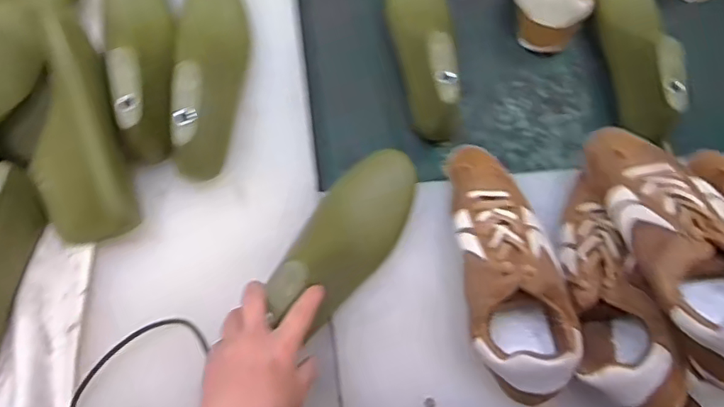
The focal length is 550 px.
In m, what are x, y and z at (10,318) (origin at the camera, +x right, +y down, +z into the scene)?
(-0.338, 0.111, 0.508)

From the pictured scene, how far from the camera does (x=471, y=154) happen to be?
59.9 centimetres

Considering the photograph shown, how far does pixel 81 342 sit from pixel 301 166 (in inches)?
11.00

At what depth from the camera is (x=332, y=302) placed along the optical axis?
0.55 meters

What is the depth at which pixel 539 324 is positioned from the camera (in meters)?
0.57

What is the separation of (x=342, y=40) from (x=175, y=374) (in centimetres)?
44.6

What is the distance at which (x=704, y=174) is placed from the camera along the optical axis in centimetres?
55.0

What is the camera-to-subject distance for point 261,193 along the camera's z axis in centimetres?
58.5

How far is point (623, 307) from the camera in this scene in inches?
19.80

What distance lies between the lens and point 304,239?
52.5 cm

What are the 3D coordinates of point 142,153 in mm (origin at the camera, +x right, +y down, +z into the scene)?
(-222, -50, 540)

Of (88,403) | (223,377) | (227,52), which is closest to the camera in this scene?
(223,377)

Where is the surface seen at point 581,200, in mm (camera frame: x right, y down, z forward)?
(220, -4, 585)

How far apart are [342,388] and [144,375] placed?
183 millimetres

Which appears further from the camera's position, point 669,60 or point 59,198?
point 669,60

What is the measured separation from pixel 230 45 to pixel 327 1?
6.62 inches

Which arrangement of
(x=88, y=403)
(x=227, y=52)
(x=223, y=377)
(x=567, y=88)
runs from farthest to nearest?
(x=567, y=88), (x=227, y=52), (x=88, y=403), (x=223, y=377)

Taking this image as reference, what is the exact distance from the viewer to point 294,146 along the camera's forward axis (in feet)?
2.00

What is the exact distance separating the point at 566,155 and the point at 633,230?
213 millimetres

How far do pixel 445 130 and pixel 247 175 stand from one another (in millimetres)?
232

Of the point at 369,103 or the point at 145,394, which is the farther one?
the point at 369,103

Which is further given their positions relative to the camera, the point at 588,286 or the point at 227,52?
the point at 227,52

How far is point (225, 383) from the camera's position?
396mm
